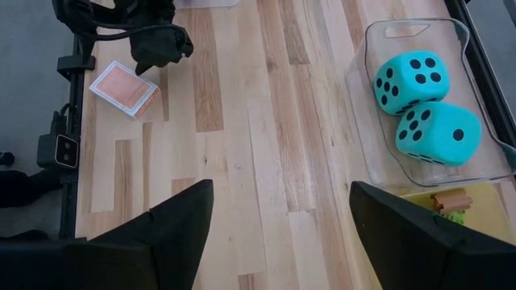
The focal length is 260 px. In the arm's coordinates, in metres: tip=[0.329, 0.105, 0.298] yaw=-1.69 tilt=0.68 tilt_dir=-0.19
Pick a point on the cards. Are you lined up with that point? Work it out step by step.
Cards: at (122, 87)
Spot straight below the gripper: (253, 222)
Offset right in the picture ≈ -0.231 m
Offset up in the picture ≈ 0.222 m
Picture right, in the arm's axes = (cos(yaw), sin(yaw)) = (cos(-1.69), sin(-1.69)) = (-0.119, -0.993)
Picture up, in the arm's axes = (-sin(yaw), cos(yaw)) = (0.993, -0.119)
Move = offset right · picture right + offset up · picture up = -0.231 · (-0.119, -0.993) + 0.222 · (0.993, -0.119) = (0.248, 0.203) m
Target = tip + move = (0.329, 0.105) + (0.248, 0.203) = (0.577, 0.308) m
Distance to move = √(0.248² + 0.203²) = 0.320 m
Lined up (within 0.02 m)? 0.320 ≥ 0.02, so no
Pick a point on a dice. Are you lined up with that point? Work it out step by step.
Dice: at (423, 97)
Spot straight below the gripper: (253, 222)
Offset right in the picture ≈ 0.254 m
Offset up in the picture ≈ 0.181 m
Picture right, in the arm's axes = (cos(yaw), sin(yaw)) = (cos(-1.69), sin(-1.69)) = (-0.119, -0.993)
Picture up, in the arm's axes = (-sin(yaw), cos(yaw)) = (0.993, -0.119)
Move = offset right · picture right + offset up · picture up = 0.254 · (-0.119, -0.993) + 0.181 · (0.993, -0.119) = (0.150, -0.274) m
Target = tip + move = (0.329, 0.105) + (0.150, -0.274) = (0.479, -0.169) m
Distance to move = √(0.150² + (-0.274)²) = 0.312 m
Lined up (within 0.02 m)? 0.312 ≥ 0.02, so no
